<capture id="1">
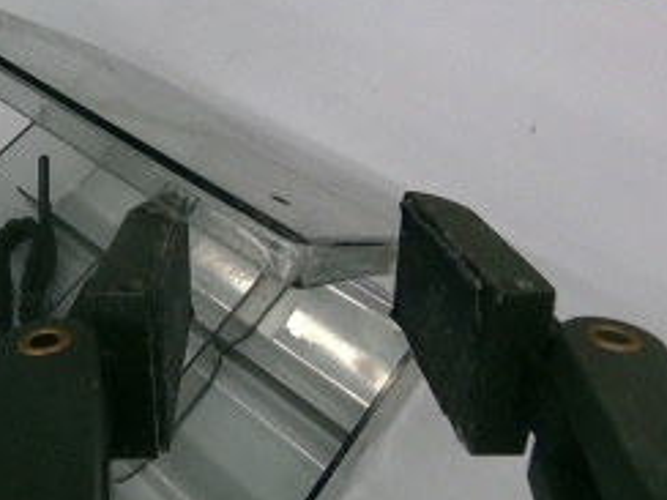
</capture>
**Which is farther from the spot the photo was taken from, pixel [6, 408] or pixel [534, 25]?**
Pixel [534, 25]

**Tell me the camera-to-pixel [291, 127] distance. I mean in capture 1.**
278 mm

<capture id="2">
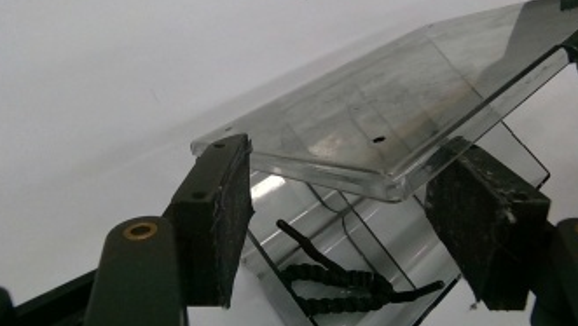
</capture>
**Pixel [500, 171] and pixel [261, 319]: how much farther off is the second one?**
122 mm

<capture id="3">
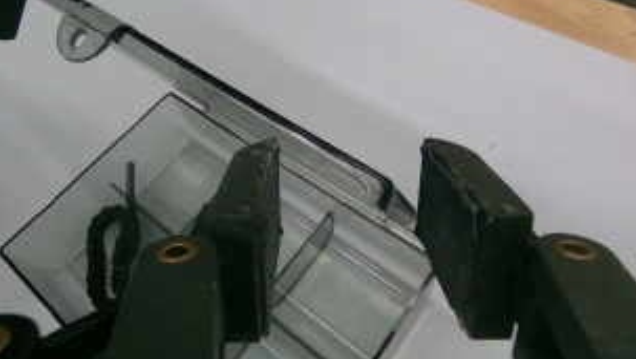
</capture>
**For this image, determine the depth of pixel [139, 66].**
349 mm

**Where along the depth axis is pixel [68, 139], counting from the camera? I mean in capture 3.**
321 mm

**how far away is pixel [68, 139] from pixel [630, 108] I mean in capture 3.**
367 mm

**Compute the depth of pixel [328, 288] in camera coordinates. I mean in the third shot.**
239 mm

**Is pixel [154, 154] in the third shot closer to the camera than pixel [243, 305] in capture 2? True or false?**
False

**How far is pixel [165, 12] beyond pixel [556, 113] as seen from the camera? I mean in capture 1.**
61 mm

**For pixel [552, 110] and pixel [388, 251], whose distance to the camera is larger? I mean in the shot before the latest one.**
Pixel [552, 110]

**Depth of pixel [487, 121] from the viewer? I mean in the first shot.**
269 mm

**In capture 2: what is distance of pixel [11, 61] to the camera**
223 mm

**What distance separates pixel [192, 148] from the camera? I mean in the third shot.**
297 mm

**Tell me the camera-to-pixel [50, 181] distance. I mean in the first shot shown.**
255 mm

